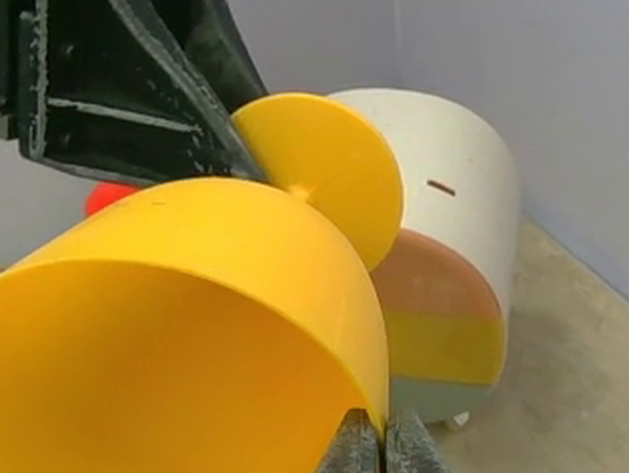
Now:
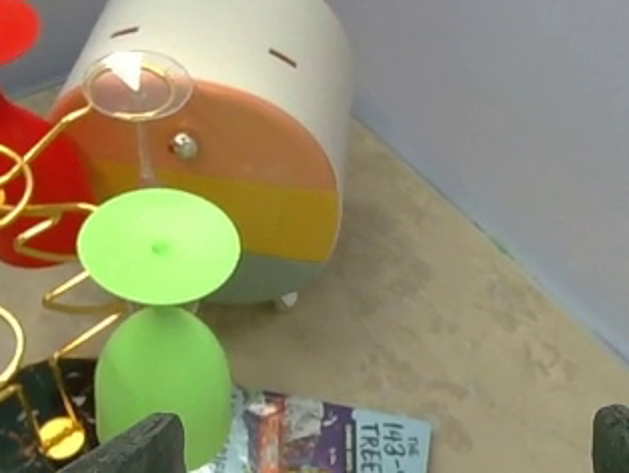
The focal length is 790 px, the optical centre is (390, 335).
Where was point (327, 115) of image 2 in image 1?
[489, 238]
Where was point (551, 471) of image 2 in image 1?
out of view
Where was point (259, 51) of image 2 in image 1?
[418, 183]
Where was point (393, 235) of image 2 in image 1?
[570, 344]
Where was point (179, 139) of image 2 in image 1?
hidden
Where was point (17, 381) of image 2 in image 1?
out of view
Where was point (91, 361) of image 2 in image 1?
out of view
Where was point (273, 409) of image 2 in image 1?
out of view
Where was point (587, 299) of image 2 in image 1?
out of view
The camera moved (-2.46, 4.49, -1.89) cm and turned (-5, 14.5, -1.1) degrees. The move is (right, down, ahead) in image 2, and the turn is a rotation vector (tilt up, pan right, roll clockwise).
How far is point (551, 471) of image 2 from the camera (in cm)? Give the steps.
Same point in image 1: out of view, so can't triangulate
Depth by eye ~ 69.3 cm
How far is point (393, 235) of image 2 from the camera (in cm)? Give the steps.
Same point in image 1: (570, 344)
Lens distortion: small
With the camera's turn undone = (570, 344) rotated by (5, -14.5, 1.1) degrees = (368, 277)
Disparity in y = 277 - 235 = 42 px
Pixels from centre = 277 - 335 = -58 px
Depth = (focal length * move down - pixels from centre * move ahead) / disparity = (790 * 4.49 - (-58) * (-1.89)) / 42 = (3547.1 - 109.62) / 42 = 3437.48 / 42 = 81.8 cm
